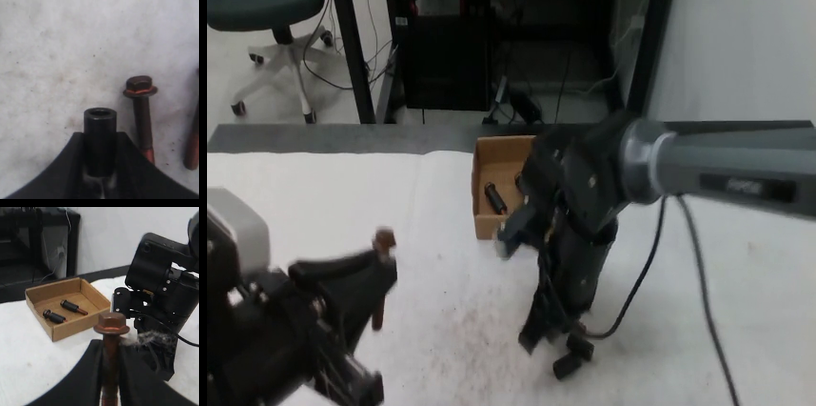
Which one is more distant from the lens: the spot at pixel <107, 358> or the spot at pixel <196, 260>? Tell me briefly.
Farther: the spot at pixel <196, 260>
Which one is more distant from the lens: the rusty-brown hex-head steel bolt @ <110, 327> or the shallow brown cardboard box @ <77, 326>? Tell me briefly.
Farther: the shallow brown cardboard box
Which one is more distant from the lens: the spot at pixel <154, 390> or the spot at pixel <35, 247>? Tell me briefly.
Farther: the spot at pixel <35, 247>
